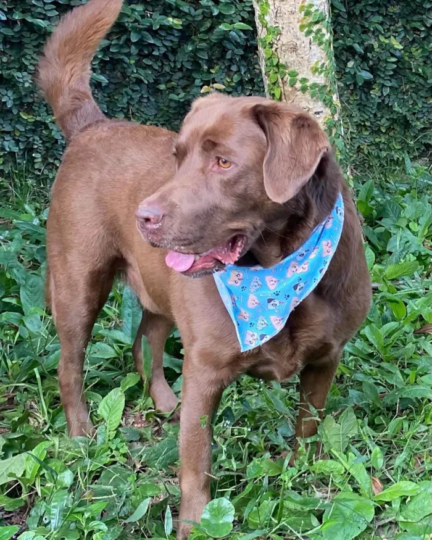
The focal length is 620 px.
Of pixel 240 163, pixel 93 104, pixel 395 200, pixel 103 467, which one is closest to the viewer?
pixel 240 163

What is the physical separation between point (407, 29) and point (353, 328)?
15.3ft

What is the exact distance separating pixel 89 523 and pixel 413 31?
18.7 ft

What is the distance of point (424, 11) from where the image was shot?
6168mm

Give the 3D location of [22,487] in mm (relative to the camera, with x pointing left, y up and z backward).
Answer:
(858, -966, -2727)

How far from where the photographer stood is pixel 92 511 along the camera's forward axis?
8.02ft

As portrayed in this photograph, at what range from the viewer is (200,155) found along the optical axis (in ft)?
7.52

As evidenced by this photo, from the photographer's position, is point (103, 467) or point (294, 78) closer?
point (103, 467)

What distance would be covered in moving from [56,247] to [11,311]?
902 mm

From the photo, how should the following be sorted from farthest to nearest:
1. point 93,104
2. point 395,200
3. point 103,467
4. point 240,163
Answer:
point 395,200
point 93,104
point 103,467
point 240,163

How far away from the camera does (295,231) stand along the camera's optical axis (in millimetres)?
2363

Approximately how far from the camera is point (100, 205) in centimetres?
307

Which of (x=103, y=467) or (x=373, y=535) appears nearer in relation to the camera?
(x=373, y=535)

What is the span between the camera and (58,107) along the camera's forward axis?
336 cm

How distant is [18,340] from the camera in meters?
3.76

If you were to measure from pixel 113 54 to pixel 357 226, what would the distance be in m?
3.42

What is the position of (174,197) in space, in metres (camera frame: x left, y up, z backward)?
(0.15, 0.26, -2.20)

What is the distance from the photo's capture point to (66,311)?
3.23 metres

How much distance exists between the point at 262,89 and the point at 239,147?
3.78 metres

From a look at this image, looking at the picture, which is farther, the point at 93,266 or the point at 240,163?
the point at 93,266

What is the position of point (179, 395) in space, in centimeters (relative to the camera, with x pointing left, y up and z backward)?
(21, -72, -354)

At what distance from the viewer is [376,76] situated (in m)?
6.24

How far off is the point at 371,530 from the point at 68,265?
1.88 m
